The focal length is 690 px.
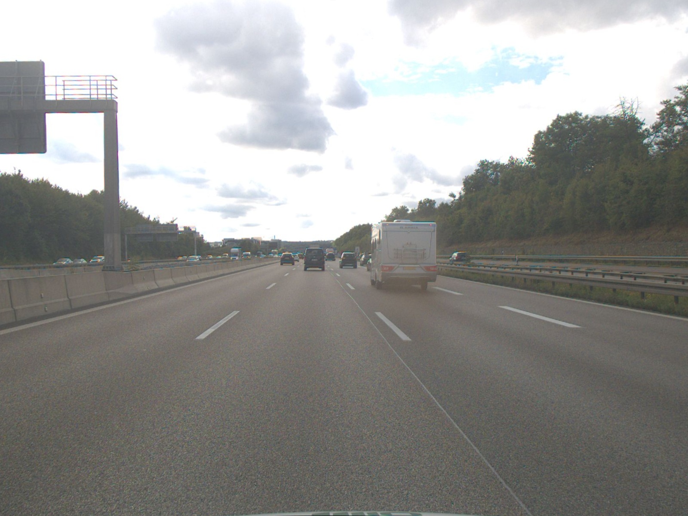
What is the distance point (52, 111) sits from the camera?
30.8 m

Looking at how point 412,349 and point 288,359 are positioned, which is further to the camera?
point 412,349

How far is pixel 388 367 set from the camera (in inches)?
369

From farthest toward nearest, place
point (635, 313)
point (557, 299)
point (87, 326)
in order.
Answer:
point (557, 299)
point (635, 313)
point (87, 326)

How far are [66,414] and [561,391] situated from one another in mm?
5223

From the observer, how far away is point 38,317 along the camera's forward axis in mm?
16133

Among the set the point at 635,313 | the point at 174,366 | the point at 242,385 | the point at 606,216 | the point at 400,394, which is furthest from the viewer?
the point at 606,216

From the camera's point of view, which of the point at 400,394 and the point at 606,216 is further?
the point at 606,216

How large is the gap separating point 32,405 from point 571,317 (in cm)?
1311

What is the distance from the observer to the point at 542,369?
9216mm

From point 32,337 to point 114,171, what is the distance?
19.6 metres

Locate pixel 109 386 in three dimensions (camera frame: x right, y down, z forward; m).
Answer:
(-2.66, 1.39, 7.84)

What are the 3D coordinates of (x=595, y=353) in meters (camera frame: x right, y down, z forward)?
(3.88, 1.40, 10.79)

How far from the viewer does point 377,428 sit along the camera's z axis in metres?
6.06

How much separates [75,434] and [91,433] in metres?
0.12

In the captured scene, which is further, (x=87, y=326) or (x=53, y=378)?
(x=87, y=326)

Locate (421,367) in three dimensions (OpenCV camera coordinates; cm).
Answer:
(103, 140, 933)

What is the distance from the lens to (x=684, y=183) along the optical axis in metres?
56.1

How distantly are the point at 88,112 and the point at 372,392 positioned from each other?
27.4m

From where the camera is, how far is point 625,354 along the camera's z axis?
10.6 m

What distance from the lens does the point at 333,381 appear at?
8286 mm

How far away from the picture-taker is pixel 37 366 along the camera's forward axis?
9.16 metres

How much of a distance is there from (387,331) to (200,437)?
7876 mm
